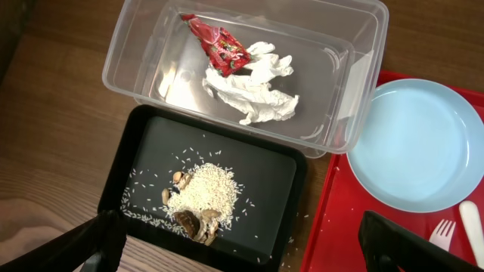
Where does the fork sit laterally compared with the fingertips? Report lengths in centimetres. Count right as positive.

+27.3

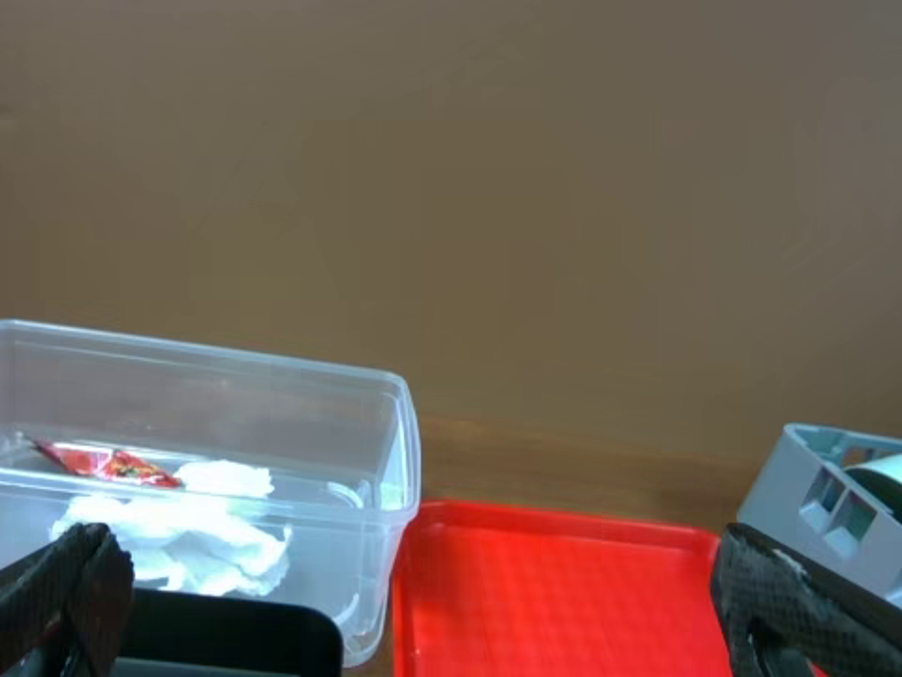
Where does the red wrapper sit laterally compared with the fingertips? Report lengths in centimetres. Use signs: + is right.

-23.8

